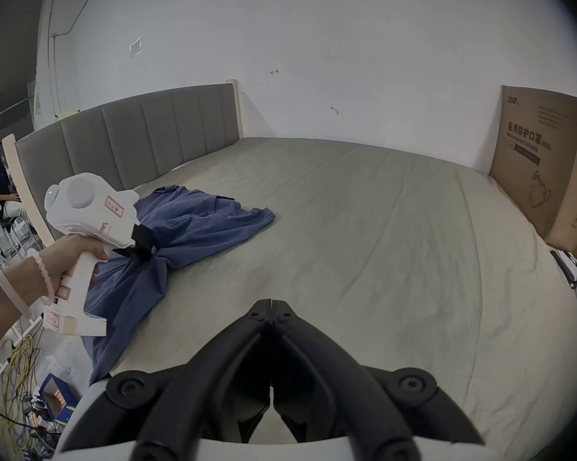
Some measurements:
the surface at [119, 67] depth estimate (cm)	111.7
depth of the surface at [206, 308] (cm)	25.3
the surface at [412, 190] range from camera (cm)	52.4
the surface at [304, 211] depth value (cm)	44.3
